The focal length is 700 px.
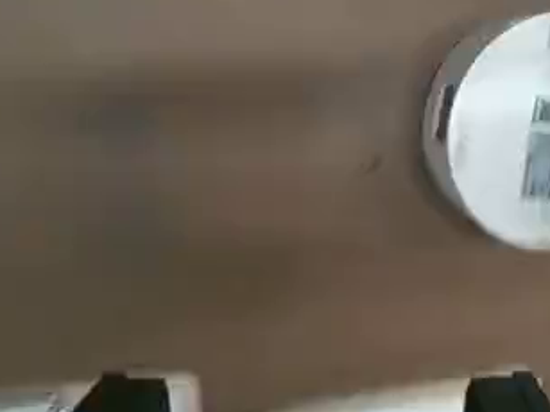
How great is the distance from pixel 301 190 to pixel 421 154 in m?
0.065

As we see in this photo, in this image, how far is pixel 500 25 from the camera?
1.048 feet

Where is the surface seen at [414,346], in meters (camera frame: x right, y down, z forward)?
(0.077, 0.077, 0.378)

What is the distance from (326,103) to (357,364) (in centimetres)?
14.3

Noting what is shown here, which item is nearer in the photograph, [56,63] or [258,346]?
[56,63]

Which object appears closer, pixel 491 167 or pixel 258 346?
pixel 491 167

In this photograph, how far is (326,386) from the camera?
14.87 inches

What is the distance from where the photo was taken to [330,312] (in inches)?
14.49

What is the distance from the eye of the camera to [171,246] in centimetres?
35.0

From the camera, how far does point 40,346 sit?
13.97 inches

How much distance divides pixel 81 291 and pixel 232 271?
7.2cm

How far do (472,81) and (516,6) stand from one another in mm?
63

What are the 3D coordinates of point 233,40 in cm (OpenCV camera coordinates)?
(-1.9, -7.8, 32.8)

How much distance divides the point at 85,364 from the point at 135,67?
0.148 m

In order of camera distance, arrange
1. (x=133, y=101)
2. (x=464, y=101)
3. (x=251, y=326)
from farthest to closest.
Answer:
1. (x=251, y=326)
2. (x=133, y=101)
3. (x=464, y=101)

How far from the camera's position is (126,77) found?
328mm

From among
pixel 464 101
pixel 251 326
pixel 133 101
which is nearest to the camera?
pixel 464 101

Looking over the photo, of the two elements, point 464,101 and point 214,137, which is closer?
point 464,101

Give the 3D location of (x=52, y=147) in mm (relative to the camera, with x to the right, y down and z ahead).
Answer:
(-101, -27, 332)

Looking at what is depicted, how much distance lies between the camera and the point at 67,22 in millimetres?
319

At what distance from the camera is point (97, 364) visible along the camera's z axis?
36.0 cm

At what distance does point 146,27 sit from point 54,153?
0.071 metres

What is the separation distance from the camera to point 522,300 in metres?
0.380
